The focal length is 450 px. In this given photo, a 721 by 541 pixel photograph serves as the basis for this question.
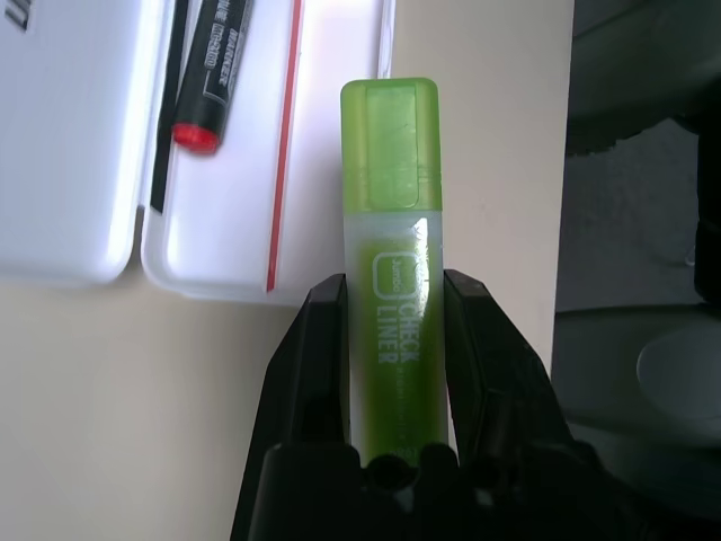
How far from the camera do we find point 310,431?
73 mm

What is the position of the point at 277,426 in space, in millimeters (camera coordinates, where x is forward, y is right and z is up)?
(73, -14, -25)

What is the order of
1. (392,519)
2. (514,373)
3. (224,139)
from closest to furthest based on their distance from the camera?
(392,519), (514,373), (224,139)

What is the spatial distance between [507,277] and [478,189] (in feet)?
0.115

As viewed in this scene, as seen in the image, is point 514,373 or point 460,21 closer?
point 514,373

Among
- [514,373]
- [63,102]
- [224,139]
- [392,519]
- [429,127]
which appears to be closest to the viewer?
[392,519]

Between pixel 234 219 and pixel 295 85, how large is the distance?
59mm

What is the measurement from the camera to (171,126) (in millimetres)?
171

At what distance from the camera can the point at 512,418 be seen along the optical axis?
2.88 inches

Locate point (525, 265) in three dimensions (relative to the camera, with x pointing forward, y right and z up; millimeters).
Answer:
(163, 60, 3)

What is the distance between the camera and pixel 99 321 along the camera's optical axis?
0.170m

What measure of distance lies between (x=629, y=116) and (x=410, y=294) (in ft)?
1.090

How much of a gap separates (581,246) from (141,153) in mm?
850

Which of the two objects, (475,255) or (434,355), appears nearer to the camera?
(434,355)

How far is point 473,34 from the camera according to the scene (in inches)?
7.00

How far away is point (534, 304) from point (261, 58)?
143 millimetres

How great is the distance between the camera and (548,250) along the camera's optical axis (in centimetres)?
16.3

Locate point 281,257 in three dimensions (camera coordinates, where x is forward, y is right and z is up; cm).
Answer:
(16.7, -3.0, 0.6)

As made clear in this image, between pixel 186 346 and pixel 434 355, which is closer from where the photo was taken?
pixel 434 355

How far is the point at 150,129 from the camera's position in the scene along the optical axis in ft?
0.546

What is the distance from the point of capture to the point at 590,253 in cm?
84.5

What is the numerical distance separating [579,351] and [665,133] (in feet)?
2.507

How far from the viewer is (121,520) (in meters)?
0.161
